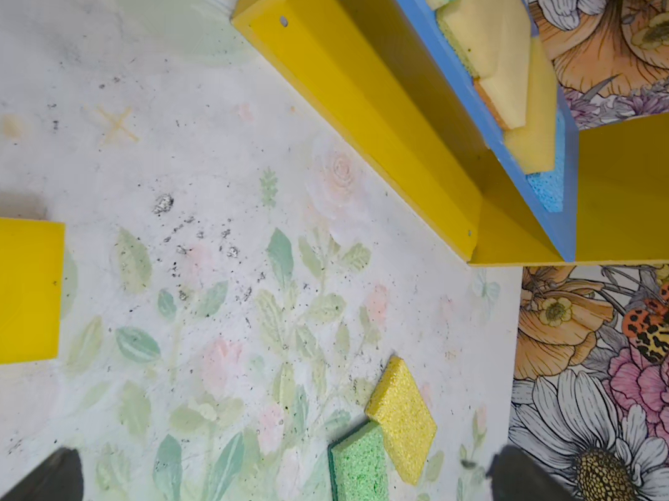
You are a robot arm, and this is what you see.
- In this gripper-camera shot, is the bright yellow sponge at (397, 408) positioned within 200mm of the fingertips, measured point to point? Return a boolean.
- false
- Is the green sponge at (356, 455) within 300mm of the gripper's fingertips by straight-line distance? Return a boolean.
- false
